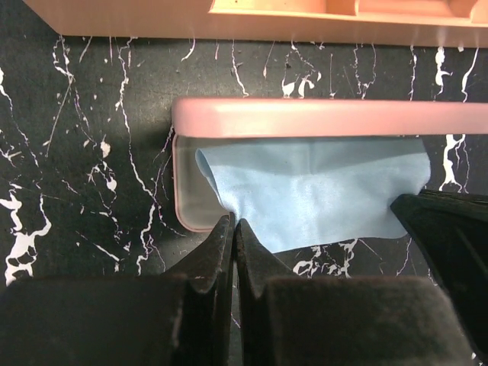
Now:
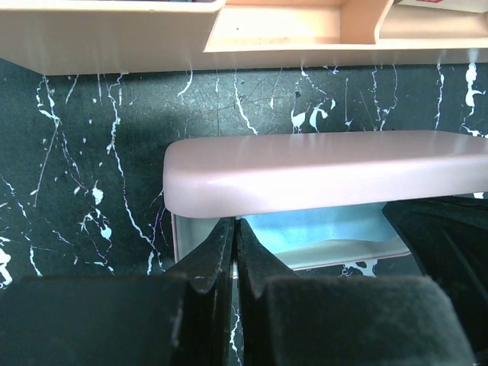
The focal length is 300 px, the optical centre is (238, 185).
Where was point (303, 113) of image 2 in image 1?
[292, 83]
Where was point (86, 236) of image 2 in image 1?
[93, 187]
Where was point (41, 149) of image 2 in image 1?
[55, 102]
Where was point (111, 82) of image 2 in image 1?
[122, 45]
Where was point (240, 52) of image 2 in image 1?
[240, 16]
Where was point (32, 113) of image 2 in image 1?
[48, 69]
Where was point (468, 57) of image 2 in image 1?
[437, 40]
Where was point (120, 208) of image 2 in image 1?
[125, 162]
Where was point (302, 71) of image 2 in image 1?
[292, 45]
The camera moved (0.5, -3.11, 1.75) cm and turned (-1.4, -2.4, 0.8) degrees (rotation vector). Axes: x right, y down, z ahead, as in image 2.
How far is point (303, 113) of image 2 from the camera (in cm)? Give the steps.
In image 1: (292, 83)
Lens distortion: small
Without the rotation = (292, 83) rotated by (1.4, 2.4, -0.8) degrees = (304, 73)
Disparity in y = 73 - 113 = -40 px
Pixels from centre = 73 - 185 = -112 px
Depth = (focal length * move down - pixels from centre * move ahead) / disparity = (300 * (-3.11) - (-112) * 1.75) / (-40) = (-933 - (-196)) / (-40) = -737 / (-40) = 18.4 cm
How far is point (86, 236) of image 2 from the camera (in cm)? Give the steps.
In image 1: (93, 187)
Lens distortion: small
Without the rotation = (93, 187) rotated by (1.4, 2.4, -0.8) degrees = (108, 182)
Disparity in y = 182 - 236 = -54 px
Pixels from centre = 182 - 185 = -3 px
Depth = (focal length * move down - pixels from centre * move ahead) / disparity = (300 * (-3.11) - (-3) * 1.75) / (-54) = (-933 - (-5.25)) / (-54) = -927.75 / (-54) = 17.2 cm
